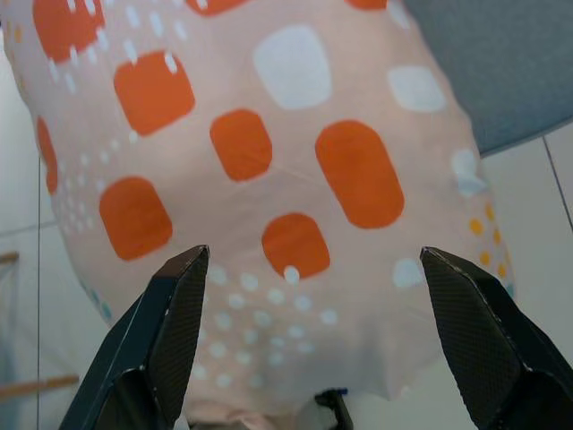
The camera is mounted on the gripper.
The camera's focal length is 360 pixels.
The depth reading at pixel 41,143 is 0.277 meters.
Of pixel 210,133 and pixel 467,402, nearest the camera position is pixel 467,402.
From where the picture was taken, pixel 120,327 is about 0.072 meters away.
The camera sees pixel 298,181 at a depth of 0.230 meters.
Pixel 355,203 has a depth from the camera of 0.228 meters.
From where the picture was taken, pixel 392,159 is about 0.228 meters away.
